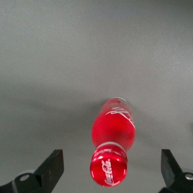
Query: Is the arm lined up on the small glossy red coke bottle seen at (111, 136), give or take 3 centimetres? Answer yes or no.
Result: yes
